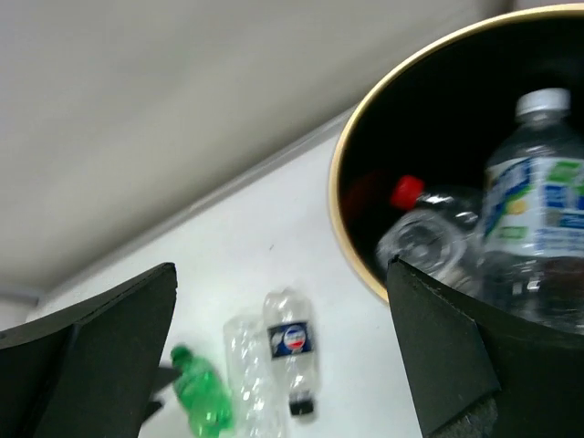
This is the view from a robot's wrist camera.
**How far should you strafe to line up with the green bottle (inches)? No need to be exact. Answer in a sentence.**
The off-center distance of the green bottle from the gripper centerline is 5 inches left.

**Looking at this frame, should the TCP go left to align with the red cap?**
No.

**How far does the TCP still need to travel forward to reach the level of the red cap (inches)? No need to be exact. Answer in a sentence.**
The approach depth from the fingertips to the red cap is about 6 inches.

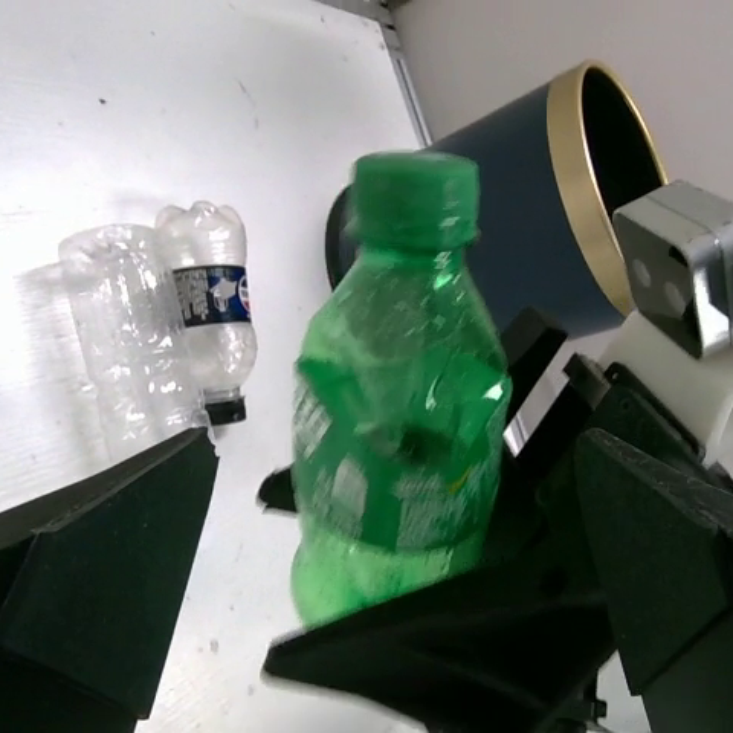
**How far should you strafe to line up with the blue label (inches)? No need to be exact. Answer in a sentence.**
The off-center distance of the blue label from the gripper centerline is 5 inches left.

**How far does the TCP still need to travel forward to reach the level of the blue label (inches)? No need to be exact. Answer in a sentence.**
The approach depth from the fingertips to the blue label is about 9 inches.

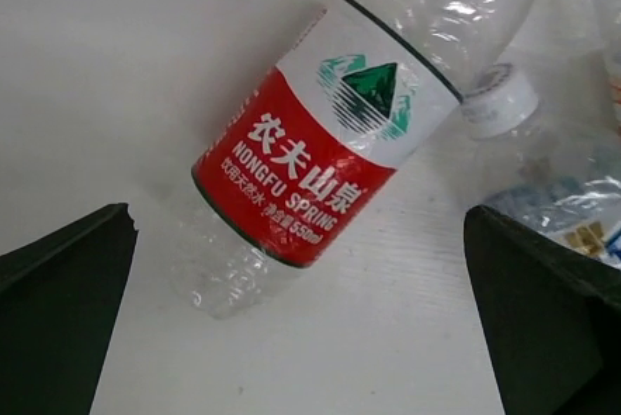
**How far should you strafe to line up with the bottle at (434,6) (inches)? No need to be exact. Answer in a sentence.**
The off-center distance of the bottle at (434,6) from the gripper centerline is 2 inches right.

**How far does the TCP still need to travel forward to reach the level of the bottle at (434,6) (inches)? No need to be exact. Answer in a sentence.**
The approach depth from the fingertips to the bottle at (434,6) is about 3 inches.

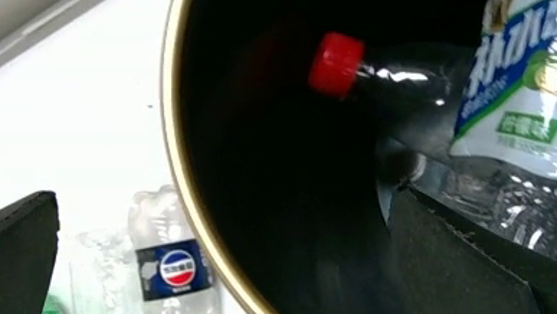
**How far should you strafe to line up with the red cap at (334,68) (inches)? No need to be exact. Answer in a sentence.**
The off-center distance of the red cap at (334,68) from the gripper centerline is 2 inches right.

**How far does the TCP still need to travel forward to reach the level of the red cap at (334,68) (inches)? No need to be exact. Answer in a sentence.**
The approach depth from the fingertips to the red cap at (334,68) is about 5 inches.

